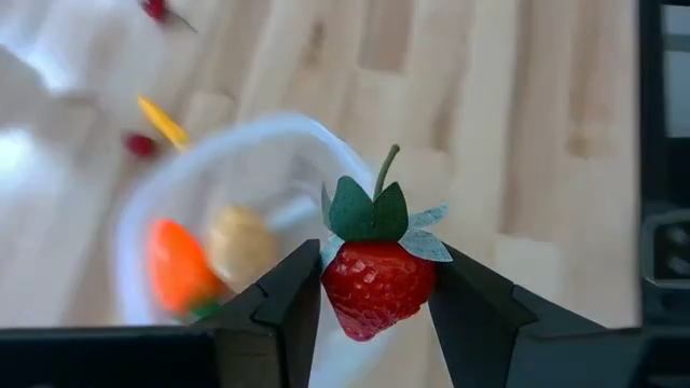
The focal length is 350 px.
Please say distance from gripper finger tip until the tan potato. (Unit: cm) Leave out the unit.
13.3
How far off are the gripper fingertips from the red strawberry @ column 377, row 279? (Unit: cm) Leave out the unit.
2.4
